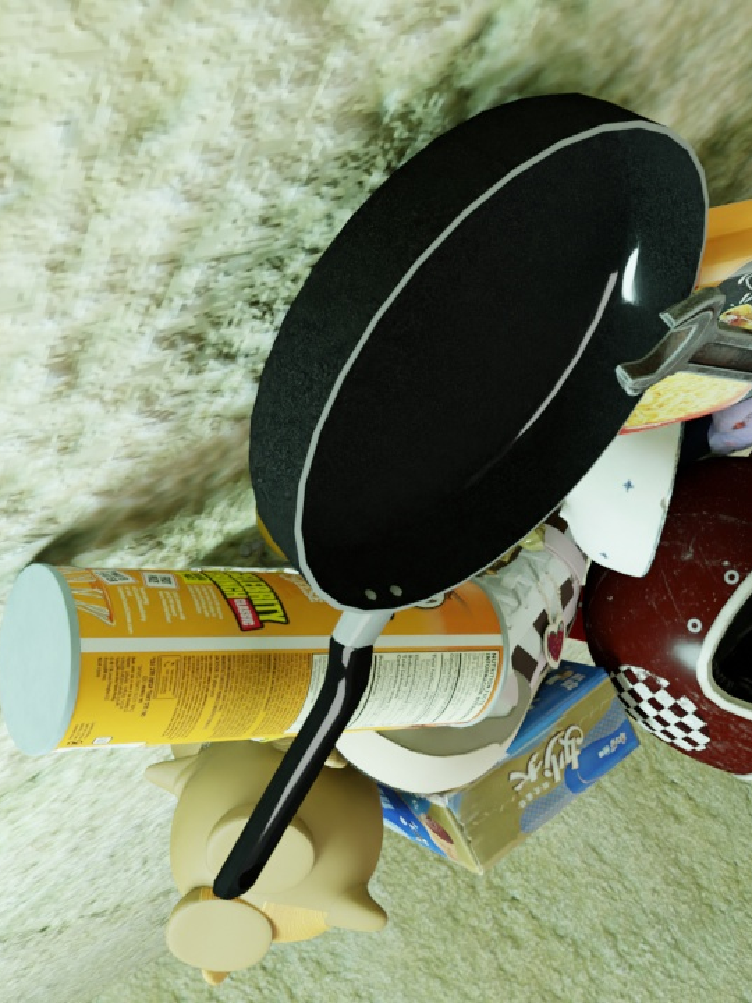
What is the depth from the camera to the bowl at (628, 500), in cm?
82.3
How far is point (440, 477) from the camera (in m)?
0.465
